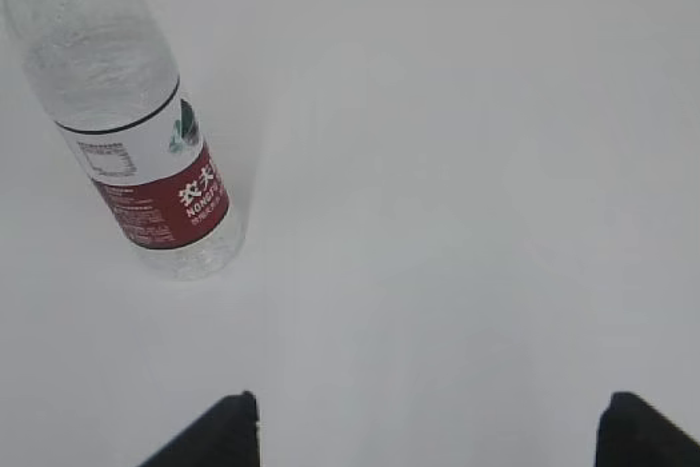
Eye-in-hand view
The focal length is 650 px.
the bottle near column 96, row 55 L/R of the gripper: left
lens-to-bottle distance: 280 millimeters
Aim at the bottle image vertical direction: up
